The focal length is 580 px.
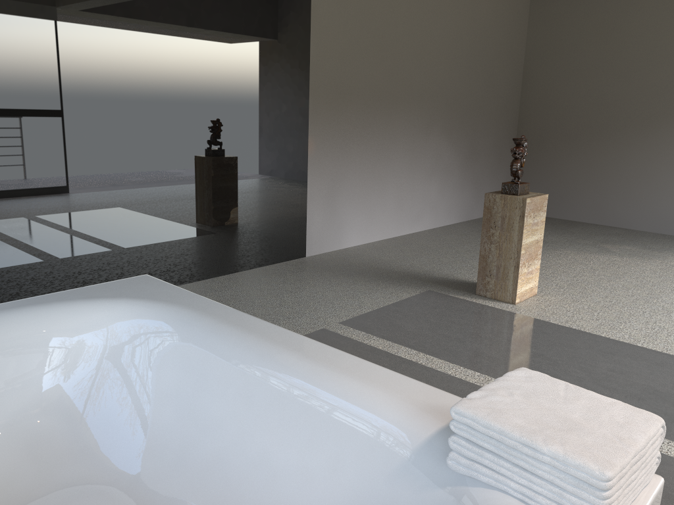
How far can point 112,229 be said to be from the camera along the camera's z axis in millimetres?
3530

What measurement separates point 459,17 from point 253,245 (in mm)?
3306

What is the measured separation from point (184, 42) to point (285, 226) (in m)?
1.57

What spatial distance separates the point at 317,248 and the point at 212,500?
3350 millimetres

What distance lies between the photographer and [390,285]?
13.5 ft

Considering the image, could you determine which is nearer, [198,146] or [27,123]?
[27,123]

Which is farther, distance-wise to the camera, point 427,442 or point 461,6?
point 461,6

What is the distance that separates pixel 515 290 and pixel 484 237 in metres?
0.39

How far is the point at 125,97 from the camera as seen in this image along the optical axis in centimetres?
344

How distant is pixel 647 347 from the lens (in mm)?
3148

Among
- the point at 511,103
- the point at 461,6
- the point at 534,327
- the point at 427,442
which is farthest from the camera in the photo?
the point at 511,103

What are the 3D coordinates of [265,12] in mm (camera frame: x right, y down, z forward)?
(-500, -1644, 4088)

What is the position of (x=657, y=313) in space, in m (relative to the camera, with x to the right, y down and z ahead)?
(2.04, 0.42, 3.71)

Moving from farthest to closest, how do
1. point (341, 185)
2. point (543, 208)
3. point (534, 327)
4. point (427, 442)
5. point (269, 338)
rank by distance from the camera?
point (341, 185), point (543, 208), point (534, 327), point (269, 338), point (427, 442)

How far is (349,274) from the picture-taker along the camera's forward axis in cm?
436

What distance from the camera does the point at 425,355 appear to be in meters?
2.95

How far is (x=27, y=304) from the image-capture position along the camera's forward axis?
6.62ft

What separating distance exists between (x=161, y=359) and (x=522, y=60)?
6.36 metres

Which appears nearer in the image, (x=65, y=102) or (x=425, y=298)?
(x=65, y=102)

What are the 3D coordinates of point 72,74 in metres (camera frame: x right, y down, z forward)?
(-1.45, -0.94, 3.19)

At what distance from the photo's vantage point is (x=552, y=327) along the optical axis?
3.40 metres

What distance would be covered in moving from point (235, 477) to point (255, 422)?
0.52ft

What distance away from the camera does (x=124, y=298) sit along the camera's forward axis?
2.11m
